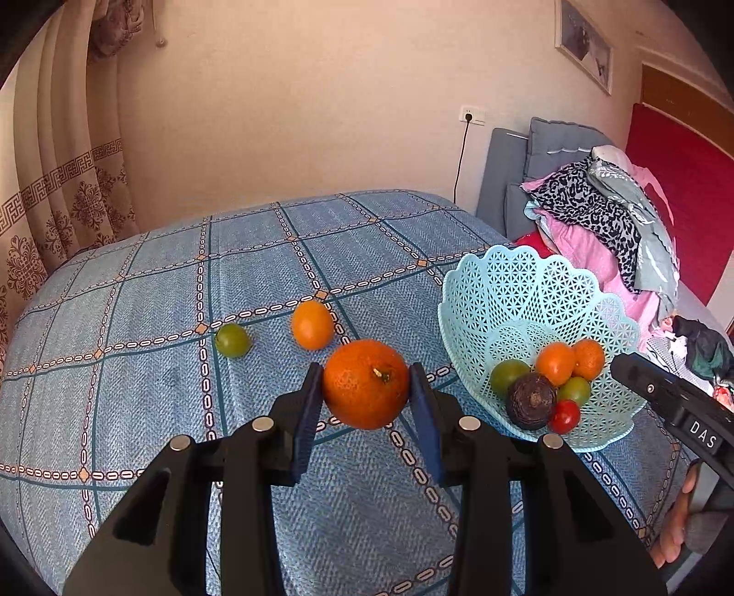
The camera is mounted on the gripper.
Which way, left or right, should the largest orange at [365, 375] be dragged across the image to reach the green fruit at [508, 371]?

right

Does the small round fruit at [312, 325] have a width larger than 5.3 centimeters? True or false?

false

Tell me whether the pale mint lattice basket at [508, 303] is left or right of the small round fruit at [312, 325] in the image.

right

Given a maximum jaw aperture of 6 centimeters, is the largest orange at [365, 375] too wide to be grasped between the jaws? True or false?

false

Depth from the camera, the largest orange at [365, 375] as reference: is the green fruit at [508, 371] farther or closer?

farther

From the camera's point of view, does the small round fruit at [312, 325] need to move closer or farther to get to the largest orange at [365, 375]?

closer

